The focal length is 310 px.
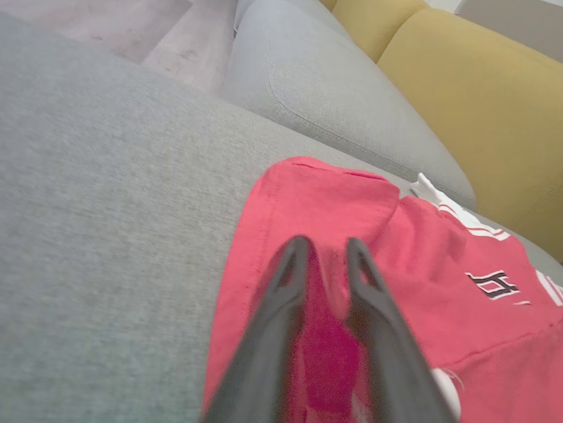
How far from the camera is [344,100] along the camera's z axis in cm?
57.9

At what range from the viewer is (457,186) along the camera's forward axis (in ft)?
2.076

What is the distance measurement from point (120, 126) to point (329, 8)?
2629 millimetres

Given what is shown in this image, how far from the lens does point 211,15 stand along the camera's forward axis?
6.326 feet

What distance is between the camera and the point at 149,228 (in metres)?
0.154

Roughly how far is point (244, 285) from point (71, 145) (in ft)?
0.385

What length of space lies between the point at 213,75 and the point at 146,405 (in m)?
1.356

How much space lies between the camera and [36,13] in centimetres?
101.8

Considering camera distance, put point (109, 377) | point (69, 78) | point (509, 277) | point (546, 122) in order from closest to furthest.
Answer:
point (109, 377)
point (69, 78)
point (509, 277)
point (546, 122)

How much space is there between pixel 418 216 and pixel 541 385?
0.132m

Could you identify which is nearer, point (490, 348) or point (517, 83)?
point (490, 348)

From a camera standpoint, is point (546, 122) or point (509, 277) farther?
point (546, 122)

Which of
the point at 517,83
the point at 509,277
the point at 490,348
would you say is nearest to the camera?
the point at 490,348

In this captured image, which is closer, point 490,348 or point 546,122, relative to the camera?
point 490,348

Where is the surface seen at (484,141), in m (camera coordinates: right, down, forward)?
(0.534, -0.186, 0.744)

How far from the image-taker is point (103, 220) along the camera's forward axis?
0.147 meters

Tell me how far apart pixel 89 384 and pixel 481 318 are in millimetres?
182

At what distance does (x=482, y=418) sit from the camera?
4.71 inches

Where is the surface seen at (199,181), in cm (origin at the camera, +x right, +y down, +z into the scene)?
(-4.8, -1.8, 19.3)

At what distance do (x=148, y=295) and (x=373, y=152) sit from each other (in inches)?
19.35

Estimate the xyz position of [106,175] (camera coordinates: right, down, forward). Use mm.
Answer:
(-88, -18, 168)

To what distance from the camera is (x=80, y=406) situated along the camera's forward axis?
0.098m

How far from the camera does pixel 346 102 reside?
0.574 m
